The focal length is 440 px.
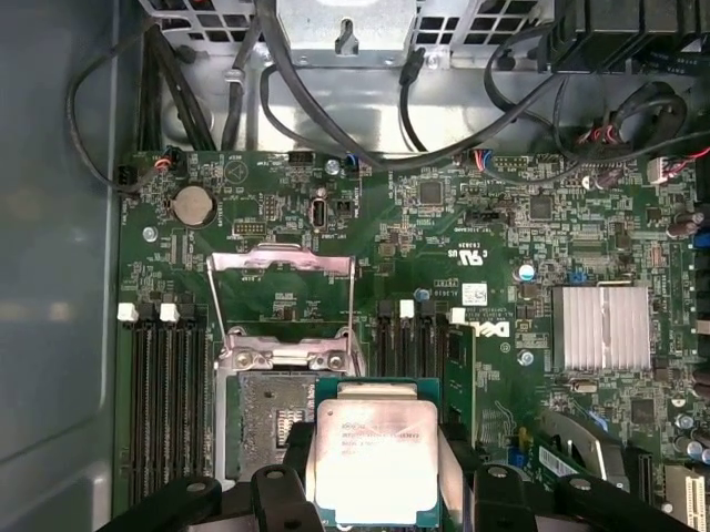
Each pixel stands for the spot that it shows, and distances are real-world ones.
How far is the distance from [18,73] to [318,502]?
0.625 feet

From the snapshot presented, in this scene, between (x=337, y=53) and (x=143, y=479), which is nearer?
(x=337, y=53)

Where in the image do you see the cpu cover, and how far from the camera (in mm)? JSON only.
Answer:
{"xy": [305, 259], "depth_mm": 227}

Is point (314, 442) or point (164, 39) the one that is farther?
point (164, 39)

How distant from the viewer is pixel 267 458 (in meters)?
0.219

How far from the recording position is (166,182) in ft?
0.753

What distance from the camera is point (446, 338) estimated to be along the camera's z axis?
218mm

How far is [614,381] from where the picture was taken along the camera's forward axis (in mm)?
226

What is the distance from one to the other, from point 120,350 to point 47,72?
129 millimetres

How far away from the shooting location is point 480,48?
0.796 feet

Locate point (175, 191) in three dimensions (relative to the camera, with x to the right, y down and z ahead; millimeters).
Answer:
(-91, -41, 228)

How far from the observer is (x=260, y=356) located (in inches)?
8.66

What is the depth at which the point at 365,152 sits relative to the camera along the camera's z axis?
0.206 m

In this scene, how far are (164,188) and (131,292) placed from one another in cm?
5.6

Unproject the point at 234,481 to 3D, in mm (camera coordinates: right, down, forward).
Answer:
(-59, 106, 220)

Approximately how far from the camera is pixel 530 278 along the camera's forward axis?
0.221 meters

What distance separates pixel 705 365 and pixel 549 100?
161mm

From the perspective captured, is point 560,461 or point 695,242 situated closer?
point 560,461
